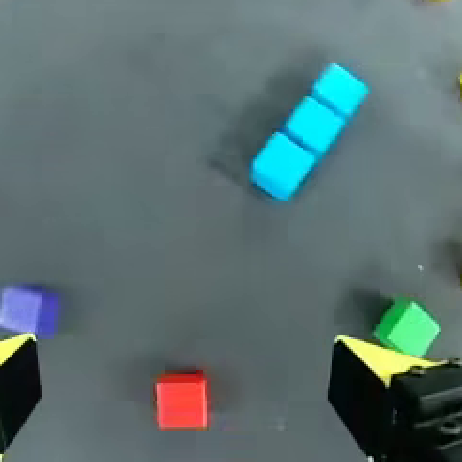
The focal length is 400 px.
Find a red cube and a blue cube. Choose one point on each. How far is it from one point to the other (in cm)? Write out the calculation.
Red cube: pixel (179, 388), depth: about 22.5 cm
Blue cube: pixel (282, 165), depth: about 25.4 cm
Difference in the image plane: about 15.1 cm
Depth difference = 25.4 - 22.5 = 2.9 cm
Total distance = sqrt(difference in the image plane^2 + depth difference^2) = sqrt(15.1^2 + 2.9^2) = 15.4 cm
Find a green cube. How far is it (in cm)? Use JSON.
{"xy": [405, 328], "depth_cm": 21.9}
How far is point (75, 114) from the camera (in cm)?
30.7
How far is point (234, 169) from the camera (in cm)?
28.6
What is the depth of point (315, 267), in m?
0.264
